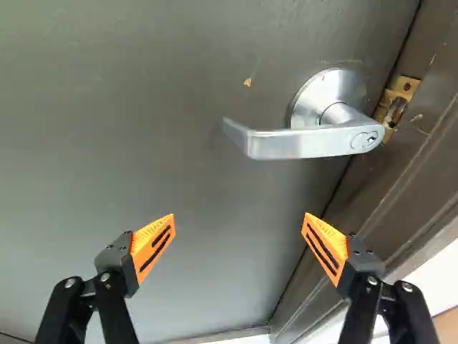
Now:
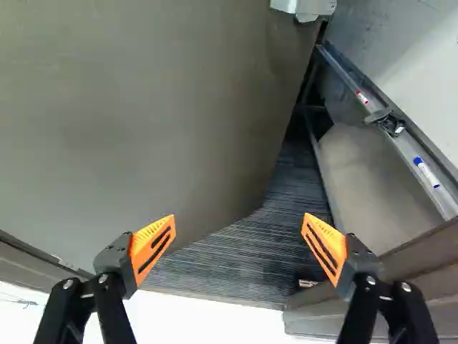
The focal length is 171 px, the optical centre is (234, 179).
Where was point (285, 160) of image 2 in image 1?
hidden
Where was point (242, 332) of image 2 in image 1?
out of view
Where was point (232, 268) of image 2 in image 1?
hidden
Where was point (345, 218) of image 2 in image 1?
hidden
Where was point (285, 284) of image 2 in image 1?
hidden
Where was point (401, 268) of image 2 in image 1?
hidden
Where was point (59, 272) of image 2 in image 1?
[22, 343]
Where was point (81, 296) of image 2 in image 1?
on the gripper
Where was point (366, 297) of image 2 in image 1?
on the gripper
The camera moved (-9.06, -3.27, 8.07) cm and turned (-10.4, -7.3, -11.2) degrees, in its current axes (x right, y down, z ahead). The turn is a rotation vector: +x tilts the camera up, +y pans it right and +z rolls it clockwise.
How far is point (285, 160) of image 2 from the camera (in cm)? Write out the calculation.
In image 1: hidden, so can't triangulate
Depth by eye ≈ 150.8 cm
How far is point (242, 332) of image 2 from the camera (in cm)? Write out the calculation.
In image 1: out of view, so can't triangulate
Depth by eye ≈ 72.8 cm
